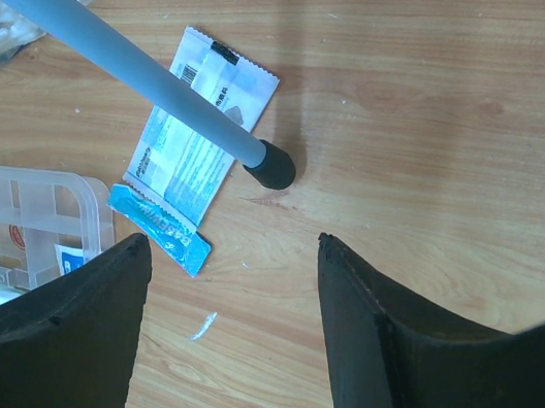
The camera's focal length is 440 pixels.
- nearer of the surface at (472, 107) and the surface at (305, 251): The surface at (472, 107)
- depth to the white-teal packet @ (195, 151): 24.9 cm
- viewer distance to the surface at (366, 336): 8.3 cm
- measured depth of the small blue packet @ (159, 225): 26.7 cm
- the surface at (233, 13) depth estimate: 22.5 cm
- nearer item, the surface at (158, 395) vs the surface at (511, 248): The surface at (511, 248)
- depth to the surface at (61, 165): 29.4 cm
- line length the white-teal packet @ (195, 151) to the small blue packet @ (159, 225): 5.2 cm
